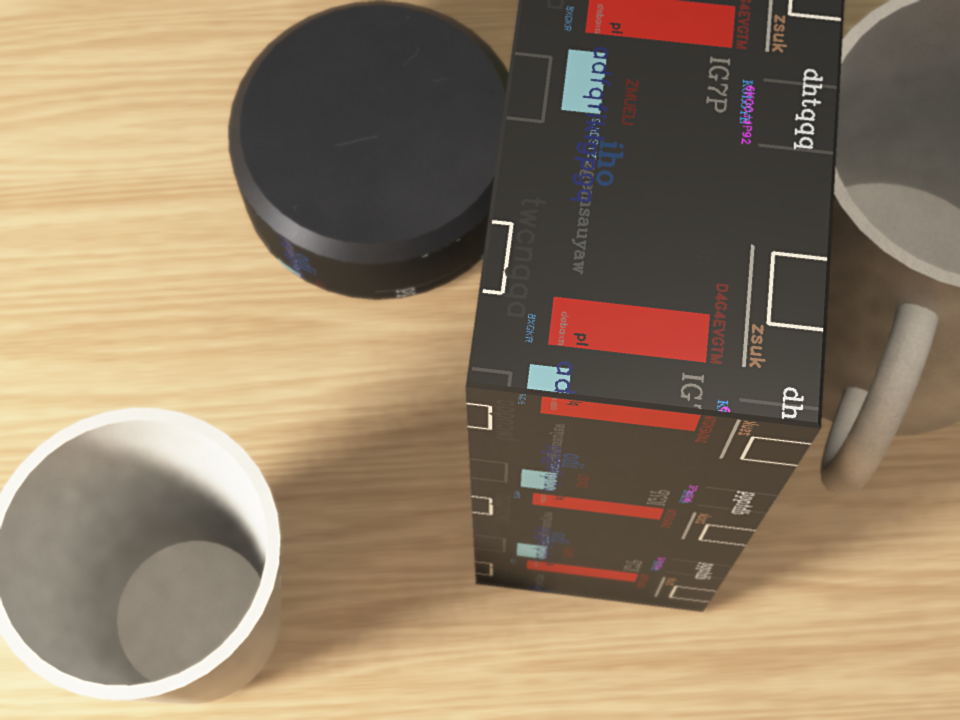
> Estimate, in the real 3D scene, the distance from the cup at 140,560 to the box at 651,291. In cm, please. Round it. Tell me briefly.
Looks like 21 cm.
> depth of the box at 651,291
In cm, please. Round it. Tell me briefly.
It's 29 cm away.
> How do pixel 716,206 and the cup at 140,560 compare, which is closer to the camera? Tell me briefly.
It's pixel 716,206.
> depth of the can at 371,148
In cm, please. Round it. Tell me briefly.
The camera is 45 cm from the can at 371,148.
> Let me know the depth of the mug at 917,214. In cm, please. Round it. Tell me briefly.
The camera is 47 cm from the mug at 917,214.
